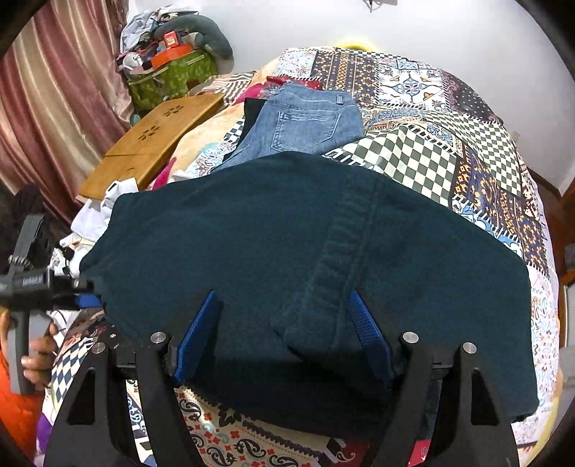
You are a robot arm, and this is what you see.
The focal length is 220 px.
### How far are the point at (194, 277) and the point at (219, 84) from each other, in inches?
about 37.4 inches

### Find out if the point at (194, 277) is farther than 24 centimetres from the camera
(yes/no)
no

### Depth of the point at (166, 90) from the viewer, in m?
about 1.092 metres

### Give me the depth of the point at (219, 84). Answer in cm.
about 77.0 centimetres

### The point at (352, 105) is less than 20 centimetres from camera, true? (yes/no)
no

